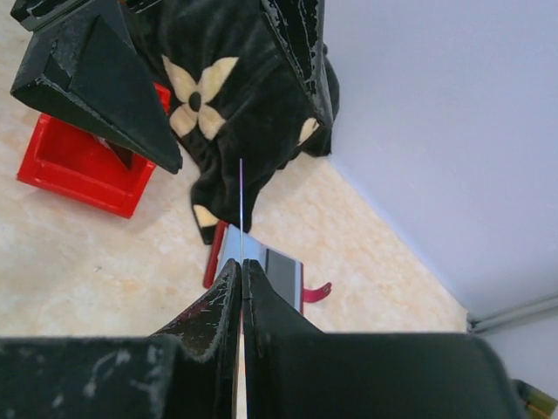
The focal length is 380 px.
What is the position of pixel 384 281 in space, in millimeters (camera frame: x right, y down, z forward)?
(198, 136, 724)

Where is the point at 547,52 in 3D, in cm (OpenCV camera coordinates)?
(42.0, -24.5, 61.5)

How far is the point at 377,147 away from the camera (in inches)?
31.33

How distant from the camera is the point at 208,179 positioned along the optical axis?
0.53 metres

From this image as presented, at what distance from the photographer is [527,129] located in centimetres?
67.8

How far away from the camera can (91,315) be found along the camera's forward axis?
362 mm

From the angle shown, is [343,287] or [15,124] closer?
[15,124]

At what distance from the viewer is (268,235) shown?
1.923 feet

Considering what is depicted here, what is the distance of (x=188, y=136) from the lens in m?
0.55

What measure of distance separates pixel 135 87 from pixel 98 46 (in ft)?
0.08

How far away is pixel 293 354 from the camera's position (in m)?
0.03

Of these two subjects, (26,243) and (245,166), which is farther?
(245,166)

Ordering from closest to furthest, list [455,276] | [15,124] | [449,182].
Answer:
1. [15,124]
2. [449,182]
3. [455,276]

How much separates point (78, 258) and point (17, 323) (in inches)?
3.27

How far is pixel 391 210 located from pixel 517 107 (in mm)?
301

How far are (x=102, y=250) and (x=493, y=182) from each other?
0.70 metres

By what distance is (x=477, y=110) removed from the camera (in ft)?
2.27

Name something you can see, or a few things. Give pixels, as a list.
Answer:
- red plastic bin (83, 167)
